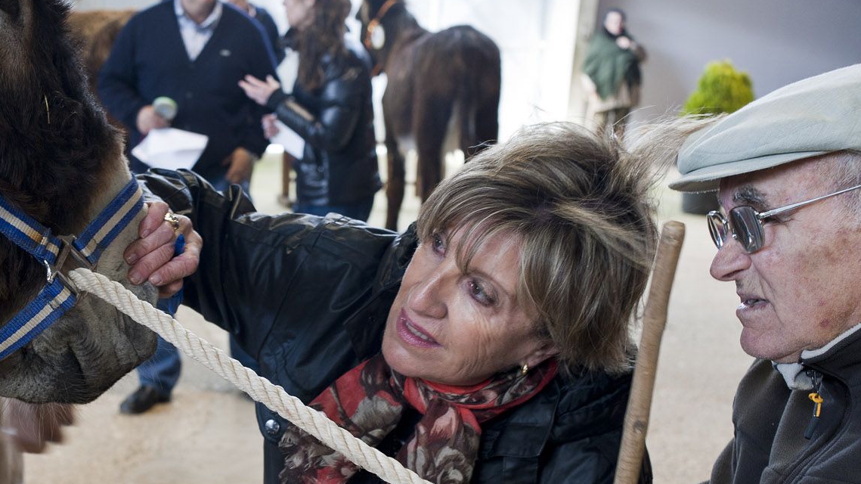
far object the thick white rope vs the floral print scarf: The floral print scarf.
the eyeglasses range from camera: 109.8 centimeters.
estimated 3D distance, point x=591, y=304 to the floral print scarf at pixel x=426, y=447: 20.6 centimeters.
